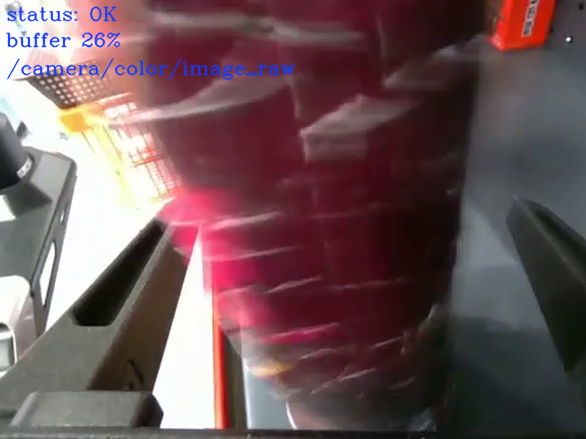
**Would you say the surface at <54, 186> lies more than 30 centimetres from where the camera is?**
yes

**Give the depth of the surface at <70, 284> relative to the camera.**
44.0 centimetres

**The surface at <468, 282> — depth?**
18.9 centimetres

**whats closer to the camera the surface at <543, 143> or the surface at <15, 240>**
the surface at <543, 143>

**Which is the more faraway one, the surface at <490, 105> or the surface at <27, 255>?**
the surface at <27, 255>

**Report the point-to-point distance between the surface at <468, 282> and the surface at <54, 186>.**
49.3 centimetres

